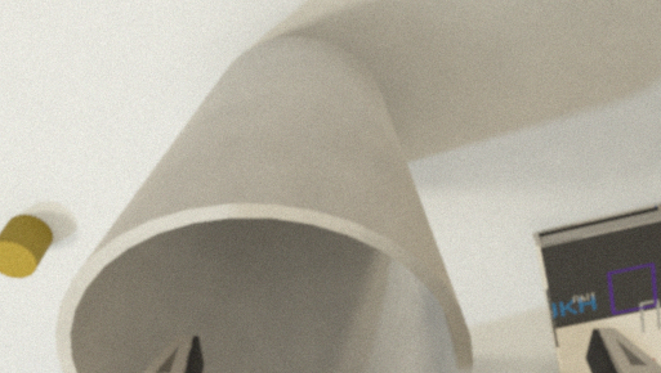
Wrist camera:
range the cup at 277,293 to the cap at 19,246 (centimeters) = 10.7
depth at the cup at 277,293 (centimeters) = 20.6
distance from camera to the surface at 548,21 (centimeters) = 21.2
depth at the cap at 19,246 (centimeters) = 24.6
depth of the surface at 222,314 (centimeters) = 19.4
the surface at 38,68 z distance from camera (centimeters) = 22.5
the surface at 396,151 z-depth (centimeters) = 17.1
the surface at 232,223 z-depth (centimeters) = 22.0
